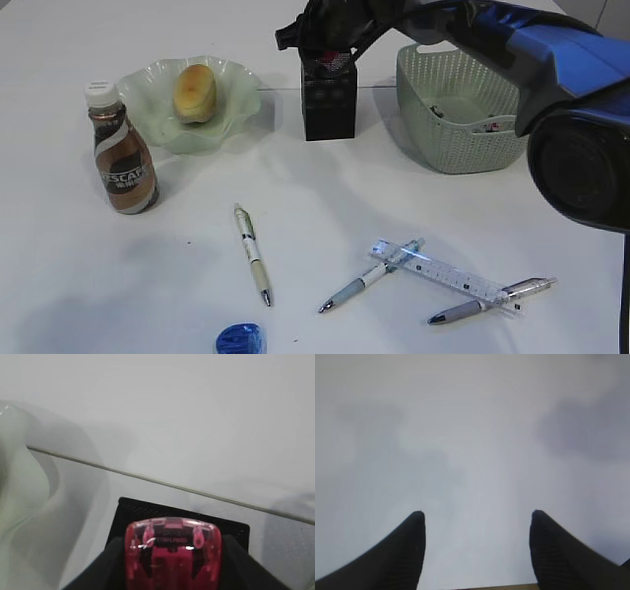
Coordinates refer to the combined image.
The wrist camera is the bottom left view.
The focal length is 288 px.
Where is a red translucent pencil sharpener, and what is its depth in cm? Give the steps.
Position in the image: (173, 569)
Edges: (125, 569), (219, 569)
Apparent size = 219 - 125 = 94 px
True size ≈ 3.5 cm
Distance = focal length * true size / apparent size = 288 * 3.5 / 94 = 10.7 cm
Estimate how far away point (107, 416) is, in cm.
31.6
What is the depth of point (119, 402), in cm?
32.6
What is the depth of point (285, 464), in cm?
30.9
